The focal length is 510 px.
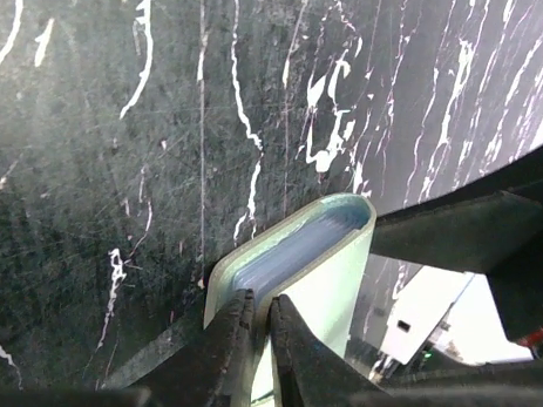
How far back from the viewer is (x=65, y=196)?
3.74 inches

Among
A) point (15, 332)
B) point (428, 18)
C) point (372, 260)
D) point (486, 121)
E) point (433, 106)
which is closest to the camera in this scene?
point (15, 332)

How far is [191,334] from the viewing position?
0.153 metres

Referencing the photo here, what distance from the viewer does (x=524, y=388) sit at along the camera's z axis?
0.536ft

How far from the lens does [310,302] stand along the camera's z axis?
170 mm

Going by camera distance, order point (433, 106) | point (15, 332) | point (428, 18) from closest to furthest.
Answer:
point (15, 332) → point (428, 18) → point (433, 106)

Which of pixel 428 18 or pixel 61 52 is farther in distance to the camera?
pixel 428 18

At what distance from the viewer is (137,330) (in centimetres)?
13.0

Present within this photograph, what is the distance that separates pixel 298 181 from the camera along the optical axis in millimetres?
169

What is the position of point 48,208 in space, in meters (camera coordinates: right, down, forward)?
(-0.041, 0.001, 0.092)

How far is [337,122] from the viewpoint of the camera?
17.5cm

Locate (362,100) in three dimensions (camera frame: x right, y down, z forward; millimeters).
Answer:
(33, -37, 184)

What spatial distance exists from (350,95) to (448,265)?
105 millimetres

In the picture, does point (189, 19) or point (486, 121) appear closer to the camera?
point (189, 19)

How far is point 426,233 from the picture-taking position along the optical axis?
0.221m

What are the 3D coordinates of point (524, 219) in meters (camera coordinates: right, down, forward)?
(0.108, 0.007, 0.215)

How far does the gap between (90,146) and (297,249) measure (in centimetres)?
9.0

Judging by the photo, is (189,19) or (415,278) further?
(415,278)

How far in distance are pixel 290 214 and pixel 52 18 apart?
108mm

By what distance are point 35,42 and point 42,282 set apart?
4.5cm

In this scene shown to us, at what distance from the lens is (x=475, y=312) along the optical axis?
32.58 inches

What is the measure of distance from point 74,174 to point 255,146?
0.186 ft

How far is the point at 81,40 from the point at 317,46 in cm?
7.6
